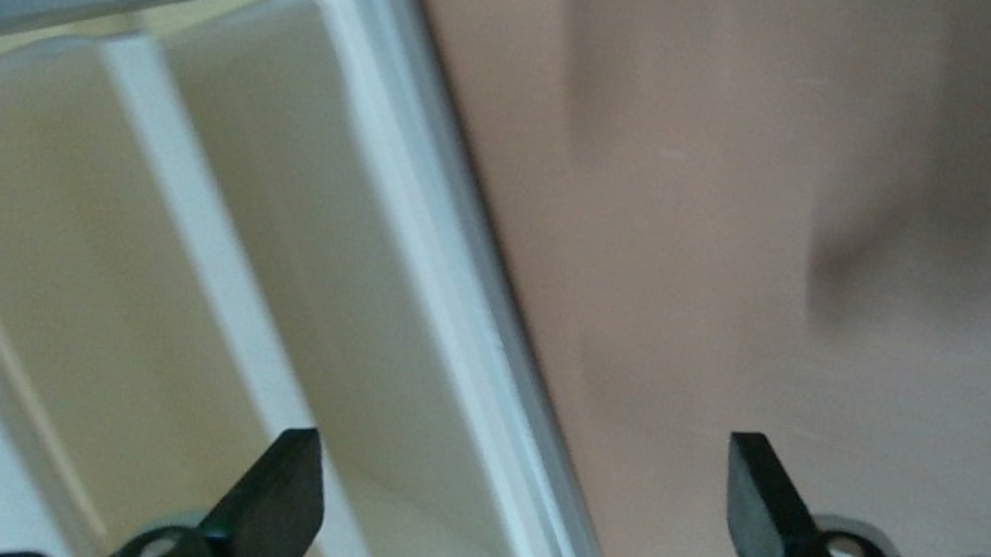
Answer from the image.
Lining up with the drawer fronts at (256, 309) — what's the left/right and up/down move for the gripper? A rough figure will do. Reply in plain English. Answer: In the plane at right angles to the fingers, the tool must move to align with the drawer fronts at (256, 309) by 88 mm left and 24 mm up.
Compute the distance along the gripper's forward axis from the finger tips to the drawer fronts at (256, 309). A rough figure will do. Reply in plain English. Answer: Along the tool axis, the drawer fronts at (256, 309) sit beyond the tool tip by 59 mm.
